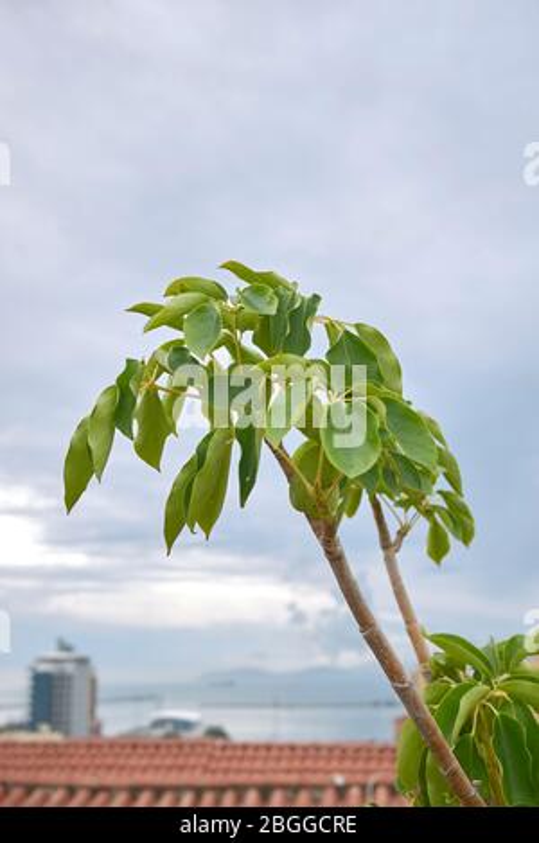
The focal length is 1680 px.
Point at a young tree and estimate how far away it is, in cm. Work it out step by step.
Location: (286, 407)
Edge pixels: (157, 304), (480, 800)
Size in the image = √((480 − 157)² + (800 − 304)²) = 592 px
Actual size ≈ 87.2 cm
Distance = focal length × actual size / size in the image = 1680 × 87.2 / 592 = 247.5 cm
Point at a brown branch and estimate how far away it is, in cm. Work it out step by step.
Location: (387, 655)
Edge pixels: (268, 443), (473, 806)
Size in the image = √((473 − 268)² + (806 − 443)²) = 417 px
Actual size ≈ 61.7 cm
Distance = focal length × actual size / size in the image = 1680 × 61.7 / 417 = 248.6 cm
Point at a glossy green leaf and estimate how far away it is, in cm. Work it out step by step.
Location: (212, 480)
Edge pixels: (202, 529), (225, 428)
Size in the image = √((225 − 202)² + (529 − 428)²) = 104 px
Actual size ≈ 15.2 cm
Distance = focal length × actual size / size in the image = 1680 × 15.2 / 104 = 245.5 cm
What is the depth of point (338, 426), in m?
2.33
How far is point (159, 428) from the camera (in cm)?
259.1
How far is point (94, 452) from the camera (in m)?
2.45
